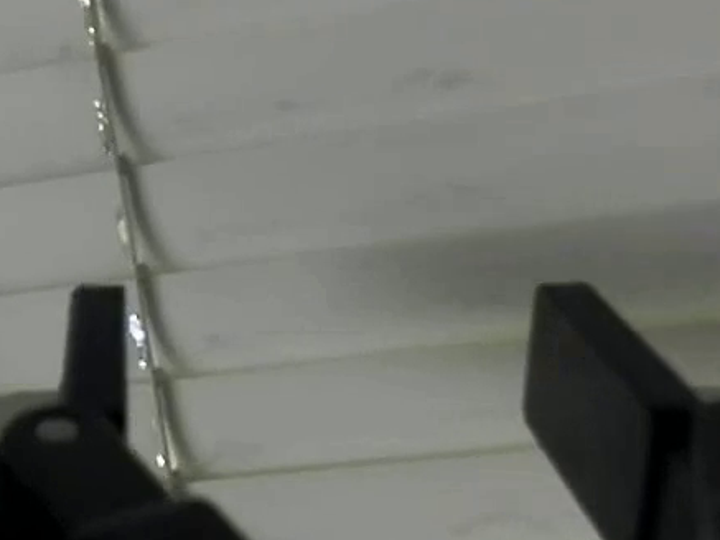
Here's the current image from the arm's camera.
Prompt: The blinds @ [539, 5] is how far from the point at [210, 0]? A rough figure will do.
Response: About 5 cm

Prompt: i need the depth for the blinds @ [539, 5]
A rough figure will do.
Response: About 20 cm

Prompt: What's the depth to the point at [526, 274]? A rough figure will do.
Response: About 21 cm

Prompt: Tell me the distance from the viewpoint to the point at [66, 40]. A rough figure will do.
Response: About 19 cm

Prompt: Tell me the distance between the point at [51, 228] and the point at [445, 96]. A rough figure will do.
Response: About 7 cm

Prompt: Estimate the camera's range to the point at [210, 0]. A rough figure will do.
Response: About 19 cm

